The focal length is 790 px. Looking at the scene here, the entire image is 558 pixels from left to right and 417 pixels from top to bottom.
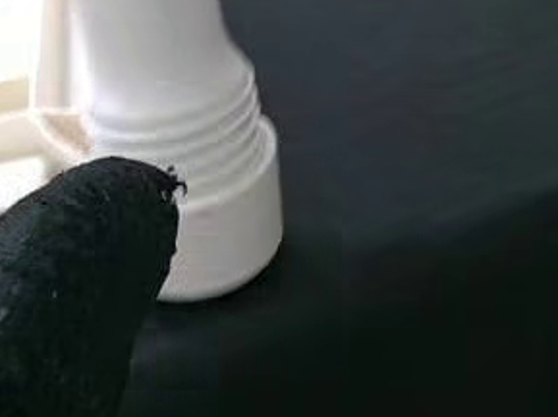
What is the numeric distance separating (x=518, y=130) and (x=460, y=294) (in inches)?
2.87

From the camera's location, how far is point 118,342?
87mm

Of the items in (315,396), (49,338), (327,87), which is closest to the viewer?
(49,338)

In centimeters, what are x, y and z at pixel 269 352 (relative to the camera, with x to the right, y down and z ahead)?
(-0.2, 4.2, 24.1)

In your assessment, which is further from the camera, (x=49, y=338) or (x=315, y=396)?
(x=315, y=396)

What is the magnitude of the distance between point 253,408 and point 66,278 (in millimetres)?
179

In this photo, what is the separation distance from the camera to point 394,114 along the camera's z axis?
307 mm

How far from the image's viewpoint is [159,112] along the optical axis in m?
0.22

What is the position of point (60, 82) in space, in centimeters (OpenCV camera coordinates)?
(-8.0, -4.7, 29.5)

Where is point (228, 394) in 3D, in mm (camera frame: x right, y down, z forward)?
(-14, 54, 241)

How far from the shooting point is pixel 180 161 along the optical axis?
22.4 cm

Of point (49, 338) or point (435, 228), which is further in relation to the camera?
point (435, 228)

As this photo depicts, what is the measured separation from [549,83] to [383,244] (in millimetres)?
118

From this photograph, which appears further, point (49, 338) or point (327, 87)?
point (327, 87)

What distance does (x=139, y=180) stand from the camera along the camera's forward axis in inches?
3.84

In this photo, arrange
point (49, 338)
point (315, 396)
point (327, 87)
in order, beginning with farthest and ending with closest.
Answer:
point (327, 87), point (315, 396), point (49, 338)

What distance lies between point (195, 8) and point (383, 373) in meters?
0.13

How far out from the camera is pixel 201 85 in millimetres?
223

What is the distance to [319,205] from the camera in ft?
0.87

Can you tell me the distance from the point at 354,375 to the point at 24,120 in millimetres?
134

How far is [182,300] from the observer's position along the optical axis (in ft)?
0.79

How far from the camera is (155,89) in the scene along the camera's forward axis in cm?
22.0

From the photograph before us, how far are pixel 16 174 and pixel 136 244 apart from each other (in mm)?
167
